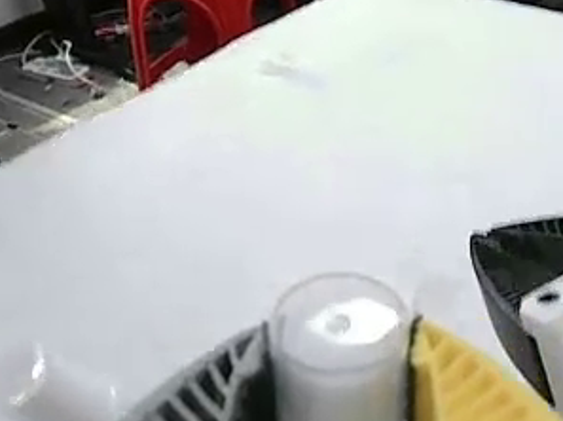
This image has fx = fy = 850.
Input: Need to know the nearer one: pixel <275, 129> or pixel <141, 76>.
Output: Pixel <275, 129>, it seems.
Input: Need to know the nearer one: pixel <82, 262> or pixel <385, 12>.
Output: Pixel <82, 262>, it seems.
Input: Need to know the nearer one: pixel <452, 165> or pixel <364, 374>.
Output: Pixel <364, 374>, it seems.
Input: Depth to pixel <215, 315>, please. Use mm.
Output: Maybe 412 mm.
